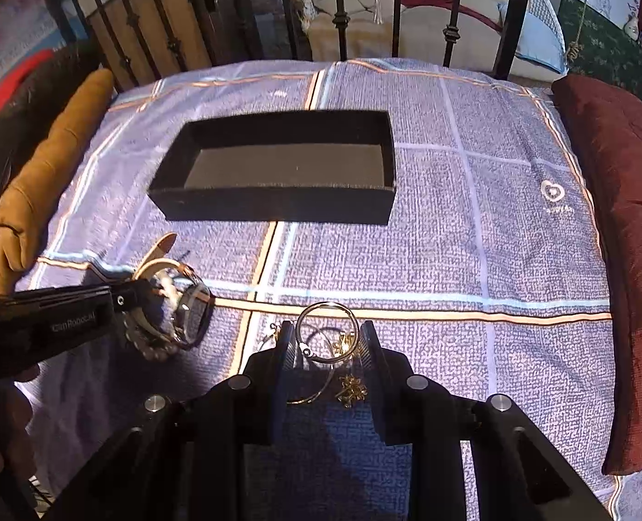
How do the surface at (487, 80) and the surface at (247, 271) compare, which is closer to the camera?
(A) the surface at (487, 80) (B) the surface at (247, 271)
B

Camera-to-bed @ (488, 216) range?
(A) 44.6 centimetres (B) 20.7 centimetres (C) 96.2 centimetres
B

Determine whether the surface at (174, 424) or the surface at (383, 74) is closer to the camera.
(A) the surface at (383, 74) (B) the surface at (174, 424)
B

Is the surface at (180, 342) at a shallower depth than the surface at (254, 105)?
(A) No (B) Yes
B

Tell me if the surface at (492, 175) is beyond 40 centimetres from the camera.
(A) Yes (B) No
B

